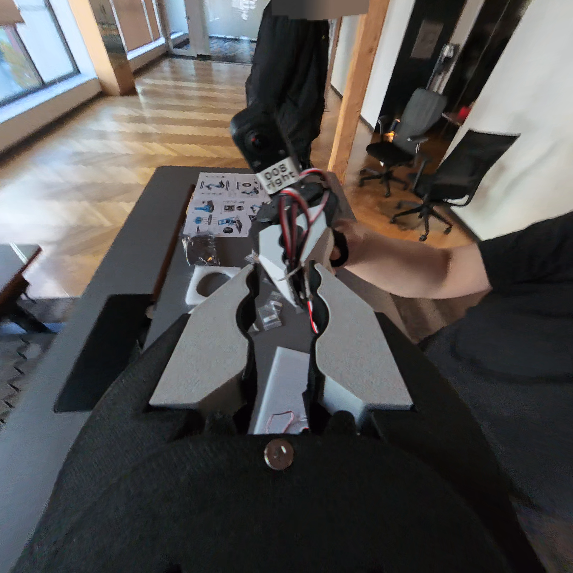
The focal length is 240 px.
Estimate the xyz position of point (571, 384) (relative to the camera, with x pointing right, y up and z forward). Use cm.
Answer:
(36.7, -12.7, 30.9)

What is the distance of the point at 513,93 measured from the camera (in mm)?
2179

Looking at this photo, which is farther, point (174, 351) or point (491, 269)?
point (491, 269)

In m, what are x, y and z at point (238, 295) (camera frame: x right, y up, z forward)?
(-0.021, -0.004, 0.104)

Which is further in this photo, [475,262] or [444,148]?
[444,148]

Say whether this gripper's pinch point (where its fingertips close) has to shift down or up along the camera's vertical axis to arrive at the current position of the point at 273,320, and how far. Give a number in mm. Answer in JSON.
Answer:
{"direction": "down", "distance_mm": 93}

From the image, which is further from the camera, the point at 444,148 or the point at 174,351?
the point at 444,148

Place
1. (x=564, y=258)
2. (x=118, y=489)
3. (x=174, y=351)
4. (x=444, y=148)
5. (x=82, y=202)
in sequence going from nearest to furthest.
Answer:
(x=118, y=489), (x=174, y=351), (x=564, y=258), (x=82, y=202), (x=444, y=148)

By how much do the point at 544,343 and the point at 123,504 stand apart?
0.492 meters

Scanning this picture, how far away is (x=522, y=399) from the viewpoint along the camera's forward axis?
0.344 metres

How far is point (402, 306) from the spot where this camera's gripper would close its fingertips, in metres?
2.020

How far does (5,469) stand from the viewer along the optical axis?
355 mm

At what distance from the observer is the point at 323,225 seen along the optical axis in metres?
0.188

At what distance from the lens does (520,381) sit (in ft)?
1.145

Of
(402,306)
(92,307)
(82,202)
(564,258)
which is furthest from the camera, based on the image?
(82,202)

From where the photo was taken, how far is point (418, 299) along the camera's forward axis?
200.0 cm

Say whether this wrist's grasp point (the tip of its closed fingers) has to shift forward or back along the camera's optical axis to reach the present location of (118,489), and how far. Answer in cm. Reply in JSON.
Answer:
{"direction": "back", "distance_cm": 10.7}

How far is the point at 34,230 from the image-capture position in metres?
2.201

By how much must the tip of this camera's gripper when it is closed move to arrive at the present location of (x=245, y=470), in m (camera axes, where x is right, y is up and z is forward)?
(-0.008, -0.051, -0.105)

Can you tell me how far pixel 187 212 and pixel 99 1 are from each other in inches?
265.16

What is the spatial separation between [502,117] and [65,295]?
408.3 cm

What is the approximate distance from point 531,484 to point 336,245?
459 mm

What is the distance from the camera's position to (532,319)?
14.00 inches

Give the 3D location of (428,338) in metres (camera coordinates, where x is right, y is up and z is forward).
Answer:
(0.322, -0.118, 0.545)

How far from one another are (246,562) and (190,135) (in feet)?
16.149

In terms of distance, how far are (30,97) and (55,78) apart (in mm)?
944

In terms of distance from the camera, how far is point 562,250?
33.5 cm
